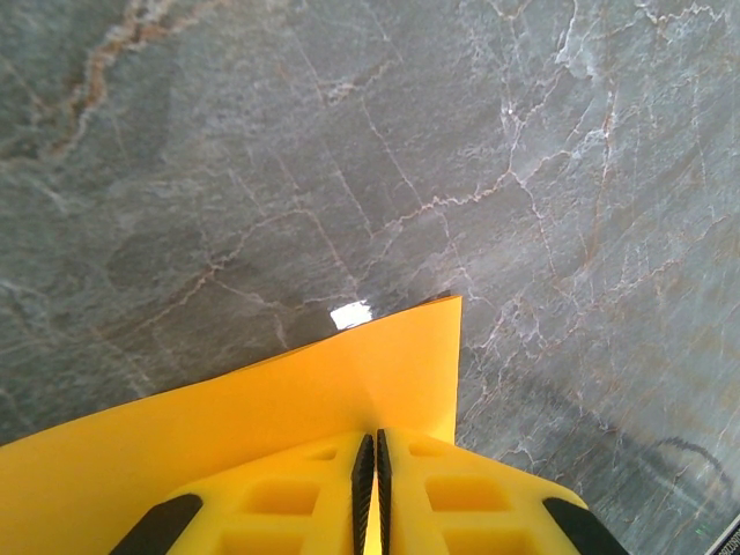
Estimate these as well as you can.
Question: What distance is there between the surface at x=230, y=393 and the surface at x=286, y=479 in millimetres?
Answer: 16 millimeters

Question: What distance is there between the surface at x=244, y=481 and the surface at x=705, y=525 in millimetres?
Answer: 359 millimeters

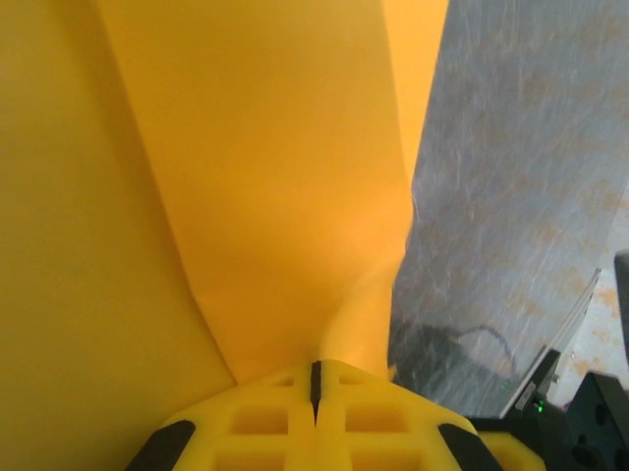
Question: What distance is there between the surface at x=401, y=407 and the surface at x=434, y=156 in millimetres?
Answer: 68 millimeters

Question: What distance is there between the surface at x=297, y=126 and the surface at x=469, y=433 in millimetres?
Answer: 57 millimeters

